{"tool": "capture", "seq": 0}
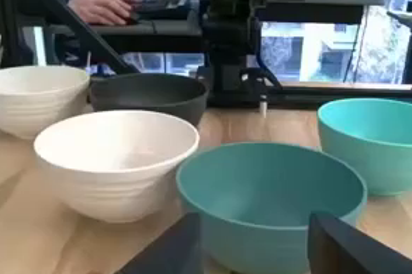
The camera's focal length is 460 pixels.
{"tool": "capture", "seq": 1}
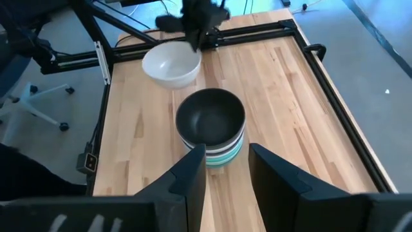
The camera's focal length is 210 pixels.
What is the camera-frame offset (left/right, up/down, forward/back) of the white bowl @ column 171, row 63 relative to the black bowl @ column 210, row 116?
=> Left: 4.4 inches / up: 5.9 inches / forward: 2.5 inches.
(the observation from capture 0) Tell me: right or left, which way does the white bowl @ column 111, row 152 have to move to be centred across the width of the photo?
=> Right.
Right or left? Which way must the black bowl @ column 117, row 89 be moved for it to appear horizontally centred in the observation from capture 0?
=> Right.
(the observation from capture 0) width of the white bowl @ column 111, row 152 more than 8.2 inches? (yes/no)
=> No.
